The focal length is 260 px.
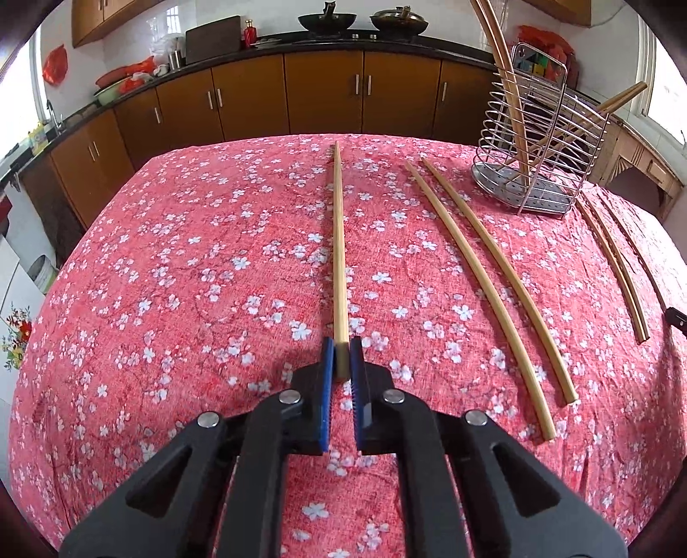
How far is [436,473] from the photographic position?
0.151 feet

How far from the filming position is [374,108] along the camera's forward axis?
1.107 metres

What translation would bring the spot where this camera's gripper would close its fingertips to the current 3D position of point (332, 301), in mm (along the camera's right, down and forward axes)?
(-6, -22, 15)

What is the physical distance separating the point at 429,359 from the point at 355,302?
0.051 metres

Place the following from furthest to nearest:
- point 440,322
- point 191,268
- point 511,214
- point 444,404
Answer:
point 511,214 > point 191,268 > point 440,322 > point 444,404

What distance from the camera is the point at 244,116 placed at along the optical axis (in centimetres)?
110.6

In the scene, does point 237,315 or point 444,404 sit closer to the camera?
point 444,404

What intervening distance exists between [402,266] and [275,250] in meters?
0.082

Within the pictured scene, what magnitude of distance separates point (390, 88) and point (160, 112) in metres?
1.246

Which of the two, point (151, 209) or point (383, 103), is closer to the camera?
point (151, 209)

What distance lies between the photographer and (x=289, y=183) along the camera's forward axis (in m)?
0.224

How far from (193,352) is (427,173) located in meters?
0.251

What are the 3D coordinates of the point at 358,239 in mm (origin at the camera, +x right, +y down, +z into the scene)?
(10, -26, 177)

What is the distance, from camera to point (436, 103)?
1.054 metres

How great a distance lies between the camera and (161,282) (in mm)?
152

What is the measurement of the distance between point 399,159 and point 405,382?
0.228 metres

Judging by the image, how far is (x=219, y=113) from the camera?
1.077m

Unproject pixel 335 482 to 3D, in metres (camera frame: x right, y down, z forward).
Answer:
(-0.003, 0.085, 0.087)

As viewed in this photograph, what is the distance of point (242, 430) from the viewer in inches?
2.66

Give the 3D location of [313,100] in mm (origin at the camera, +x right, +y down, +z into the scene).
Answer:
(-142, -866, 1069)

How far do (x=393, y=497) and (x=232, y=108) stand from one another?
4.899 ft

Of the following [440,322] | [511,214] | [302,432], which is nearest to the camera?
[302,432]

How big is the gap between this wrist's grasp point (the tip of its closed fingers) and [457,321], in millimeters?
65

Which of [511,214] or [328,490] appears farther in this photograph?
[511,214]

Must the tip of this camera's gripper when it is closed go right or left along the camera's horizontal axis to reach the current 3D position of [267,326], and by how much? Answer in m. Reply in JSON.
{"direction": "left", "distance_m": 0.040}

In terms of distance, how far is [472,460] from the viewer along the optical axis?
5.2 centimetres

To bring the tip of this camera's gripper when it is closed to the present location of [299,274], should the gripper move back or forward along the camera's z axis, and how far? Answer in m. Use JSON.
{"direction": "forward", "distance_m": 0.027}
